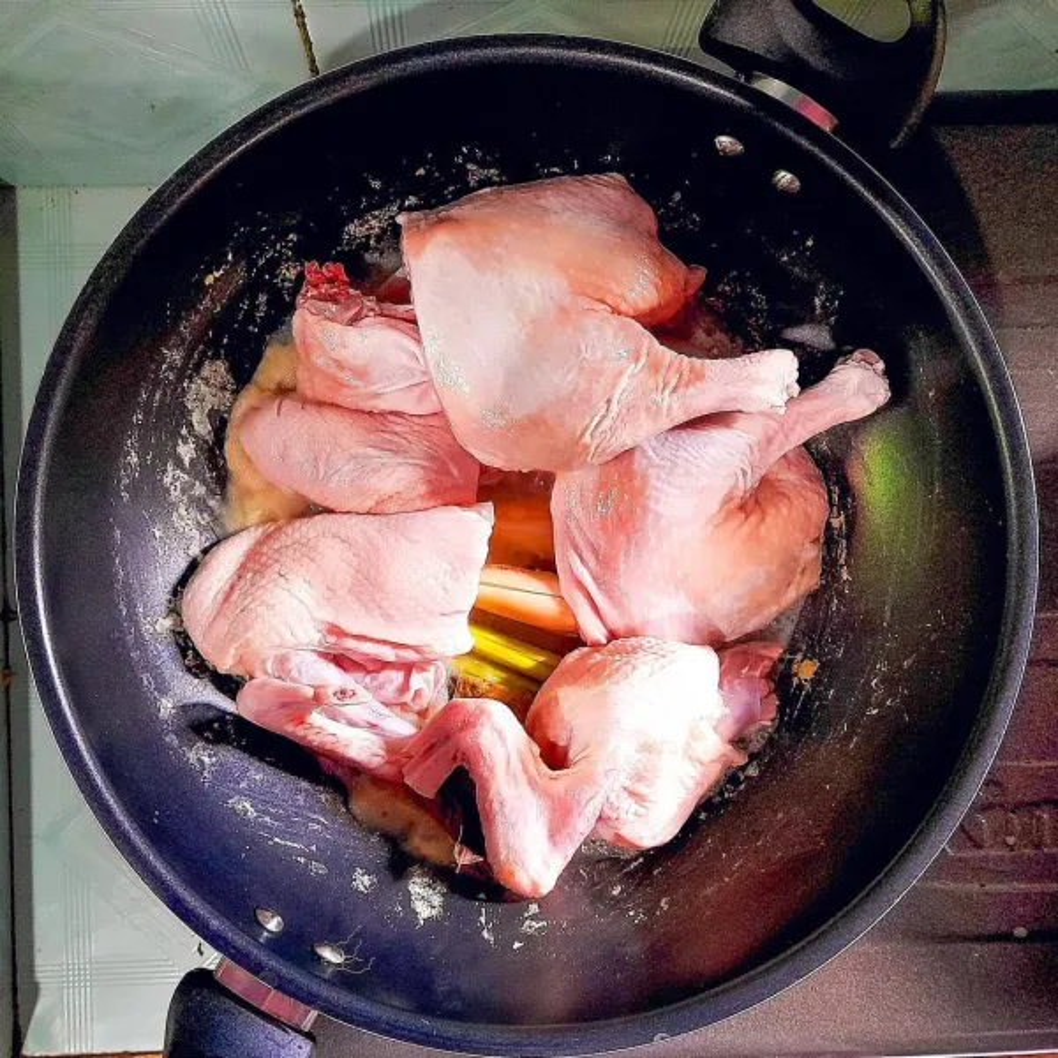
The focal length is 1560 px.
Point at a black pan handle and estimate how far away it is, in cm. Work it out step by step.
Pixel: (226, 1025)
Opposite edges: (170, 1009), (314, 1050)
Size in the image = √((314 - 170)² + (1050 - 1009)²) = 150 px
Real size ≈ 5.0 cm
Distance from the camera = focal length · real size / size in the image = 1560 · 5.0 / 150 = 52.0 cm
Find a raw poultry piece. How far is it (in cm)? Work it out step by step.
Pixel: (565, 327)
Opposite edges: (399, 221), (780, 408)
Size in the image = √((780 - 399)² + (408 - 221)²) = 424 px
Real size ≈ 14.0 cm
Distance from the camera = focal length · real size / size in the image = 1560 · 14.0 / 424 = 51.5 cm
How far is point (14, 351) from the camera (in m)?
0.61
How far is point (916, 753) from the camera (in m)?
0.53
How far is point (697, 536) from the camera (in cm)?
54.5
